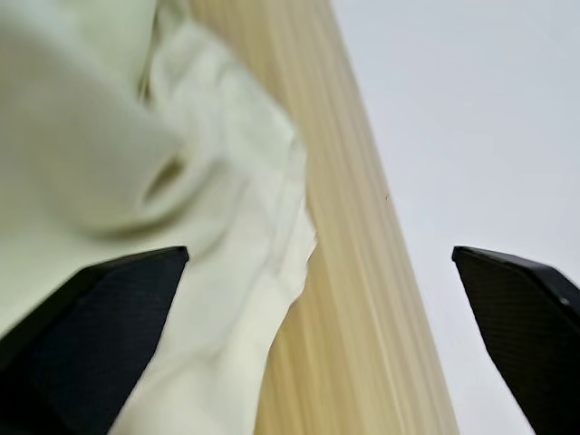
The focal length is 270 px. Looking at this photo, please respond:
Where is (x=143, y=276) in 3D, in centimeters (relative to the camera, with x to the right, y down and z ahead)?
(-4.0, 1.2, 7.3)

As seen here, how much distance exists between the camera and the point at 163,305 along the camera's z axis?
0.084 meters

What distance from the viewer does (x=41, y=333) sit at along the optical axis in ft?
0.152

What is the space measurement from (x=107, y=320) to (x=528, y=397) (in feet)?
0.323

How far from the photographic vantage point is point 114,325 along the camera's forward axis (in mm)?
64

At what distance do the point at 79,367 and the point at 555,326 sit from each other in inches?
3.76

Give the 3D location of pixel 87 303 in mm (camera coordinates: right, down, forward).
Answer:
(-42, 15, 56)

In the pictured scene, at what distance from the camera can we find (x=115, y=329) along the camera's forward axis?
64mm

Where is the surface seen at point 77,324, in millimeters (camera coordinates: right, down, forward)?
(-42, 18, 53)

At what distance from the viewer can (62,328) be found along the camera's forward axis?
50 mm

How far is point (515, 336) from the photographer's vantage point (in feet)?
0.222

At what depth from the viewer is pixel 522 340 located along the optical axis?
6.5cm

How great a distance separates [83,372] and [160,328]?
28mm

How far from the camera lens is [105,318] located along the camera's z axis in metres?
0.061

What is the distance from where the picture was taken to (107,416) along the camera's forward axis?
6.2 cm
